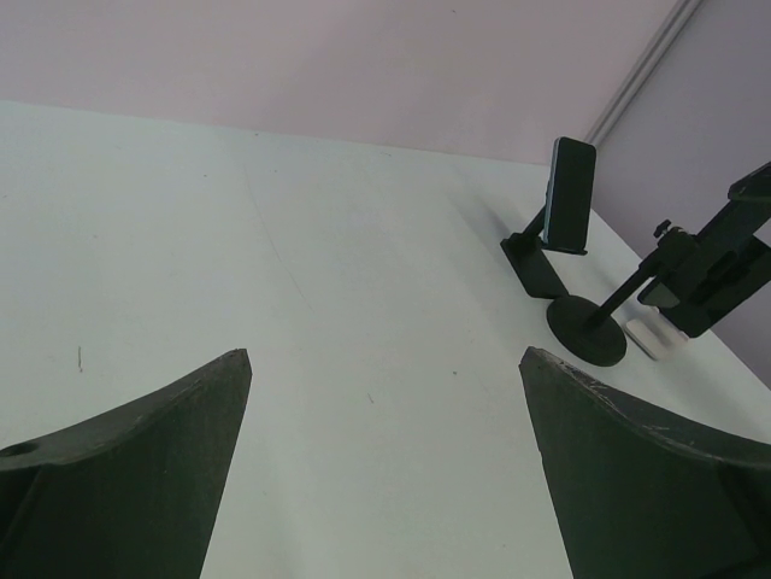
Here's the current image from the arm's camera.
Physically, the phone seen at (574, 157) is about 14.7 cm in length.
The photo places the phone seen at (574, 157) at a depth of 62.4 cm.
